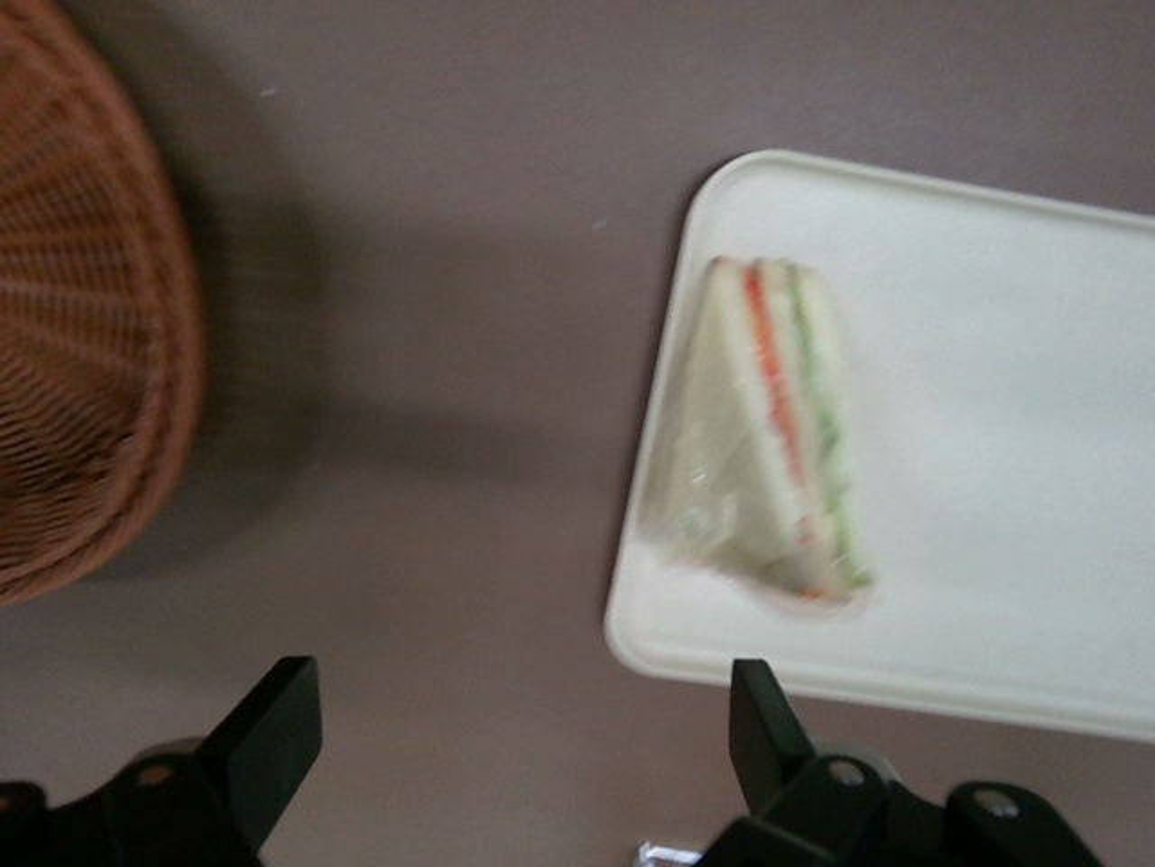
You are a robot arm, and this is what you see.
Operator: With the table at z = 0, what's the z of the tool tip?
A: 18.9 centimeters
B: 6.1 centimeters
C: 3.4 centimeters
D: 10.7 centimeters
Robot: A: 18.9 centimeters
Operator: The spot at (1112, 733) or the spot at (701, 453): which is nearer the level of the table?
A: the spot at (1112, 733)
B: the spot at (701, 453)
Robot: A: the spot at (1112, 733)
